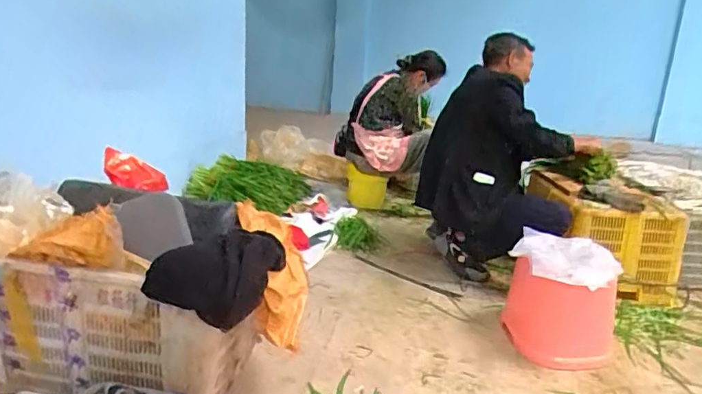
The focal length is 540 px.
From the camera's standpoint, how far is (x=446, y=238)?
6.822ft

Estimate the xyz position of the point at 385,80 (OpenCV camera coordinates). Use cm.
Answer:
(15.9, -53.4, 248.8)

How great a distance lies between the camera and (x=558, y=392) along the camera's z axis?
1.386 meters

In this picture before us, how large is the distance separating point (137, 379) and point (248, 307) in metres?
0.329

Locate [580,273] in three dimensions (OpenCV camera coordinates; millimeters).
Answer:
(610, 204, 1435)

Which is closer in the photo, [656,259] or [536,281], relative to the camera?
[656,259]

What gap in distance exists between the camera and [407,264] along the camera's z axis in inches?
80.64

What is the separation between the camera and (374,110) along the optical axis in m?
2.795

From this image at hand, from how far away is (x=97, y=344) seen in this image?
1163 millimetres

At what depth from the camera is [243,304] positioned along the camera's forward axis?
1074 mm

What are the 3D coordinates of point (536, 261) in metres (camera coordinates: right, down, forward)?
(0.482, 0.167, 1.397)

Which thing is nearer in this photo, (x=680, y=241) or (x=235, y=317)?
(x=235, y=317)

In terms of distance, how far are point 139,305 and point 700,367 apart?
1531 mm

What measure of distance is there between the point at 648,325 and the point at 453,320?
0.628 m

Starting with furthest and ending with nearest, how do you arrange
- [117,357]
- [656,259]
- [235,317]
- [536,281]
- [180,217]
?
[536,281] → [656,259] → [180,217] → [117,357] → [235,317]

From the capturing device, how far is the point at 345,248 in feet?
7.136

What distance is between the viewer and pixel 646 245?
1.788 m

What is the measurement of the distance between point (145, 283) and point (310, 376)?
1.703ft

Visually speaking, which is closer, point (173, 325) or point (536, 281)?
point (173, 325)

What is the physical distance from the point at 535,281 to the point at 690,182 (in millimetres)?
780

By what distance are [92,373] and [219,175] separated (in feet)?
4.627

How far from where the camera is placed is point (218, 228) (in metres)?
1.334

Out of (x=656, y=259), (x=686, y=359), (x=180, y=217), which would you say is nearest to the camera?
(x=180, y=217)
